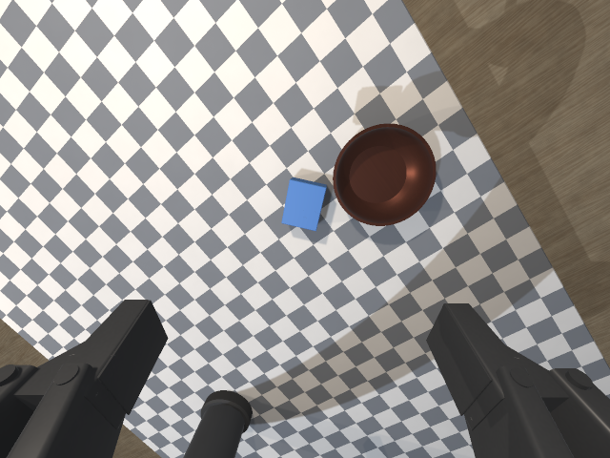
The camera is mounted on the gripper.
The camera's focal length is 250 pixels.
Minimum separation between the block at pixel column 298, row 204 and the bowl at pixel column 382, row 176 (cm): 0.9
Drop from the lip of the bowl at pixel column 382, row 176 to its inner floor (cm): 3.2
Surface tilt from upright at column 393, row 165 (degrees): 90
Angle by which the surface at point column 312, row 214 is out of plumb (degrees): 90
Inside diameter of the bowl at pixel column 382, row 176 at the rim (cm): 10.4
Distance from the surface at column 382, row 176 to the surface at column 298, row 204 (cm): 10.9
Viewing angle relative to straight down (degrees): 18
